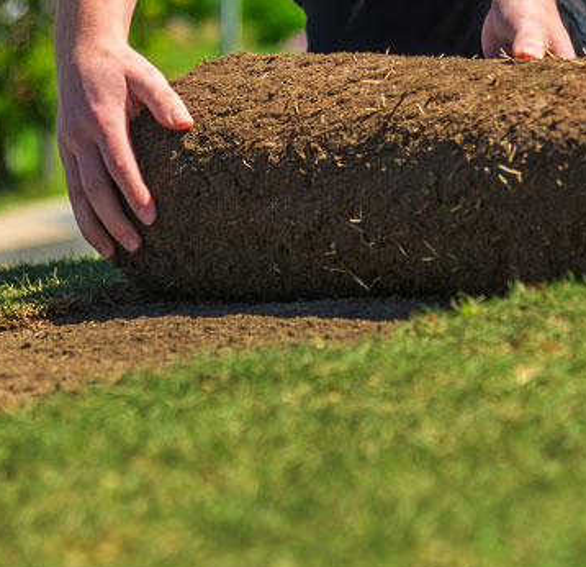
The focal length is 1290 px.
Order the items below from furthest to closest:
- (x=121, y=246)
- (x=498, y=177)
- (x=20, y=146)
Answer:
(x=20, y=146)
(x=121, y=246)
(x=498, y=177)

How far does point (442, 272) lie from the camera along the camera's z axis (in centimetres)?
243

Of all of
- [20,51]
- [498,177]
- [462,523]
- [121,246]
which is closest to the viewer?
[462,523]

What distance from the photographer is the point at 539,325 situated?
193cm

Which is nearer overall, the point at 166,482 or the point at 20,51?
the point at 166,482

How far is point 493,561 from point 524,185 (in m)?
1.16

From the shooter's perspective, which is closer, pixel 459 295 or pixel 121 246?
pixel 459 295

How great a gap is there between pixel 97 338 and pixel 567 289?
863 millimetres

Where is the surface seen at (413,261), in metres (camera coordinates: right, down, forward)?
(0.23, -0.04, 2.44)

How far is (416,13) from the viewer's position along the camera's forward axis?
363cm

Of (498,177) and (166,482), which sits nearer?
(166,482)

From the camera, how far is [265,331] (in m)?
2.26

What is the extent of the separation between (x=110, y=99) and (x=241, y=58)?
17.6 inches

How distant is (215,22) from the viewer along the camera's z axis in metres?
27.0

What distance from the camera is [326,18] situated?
3.74 m

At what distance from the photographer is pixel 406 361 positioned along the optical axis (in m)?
1.84

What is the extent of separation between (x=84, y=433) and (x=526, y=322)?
70cm

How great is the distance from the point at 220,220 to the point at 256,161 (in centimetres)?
16

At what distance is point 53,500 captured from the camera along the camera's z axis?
4.66ft

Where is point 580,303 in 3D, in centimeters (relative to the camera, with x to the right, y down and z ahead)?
(44, 3, 200)

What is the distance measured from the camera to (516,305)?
208cm

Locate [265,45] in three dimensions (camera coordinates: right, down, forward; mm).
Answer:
(-519, -4574, 24636)

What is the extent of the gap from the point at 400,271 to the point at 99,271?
125 centimetres
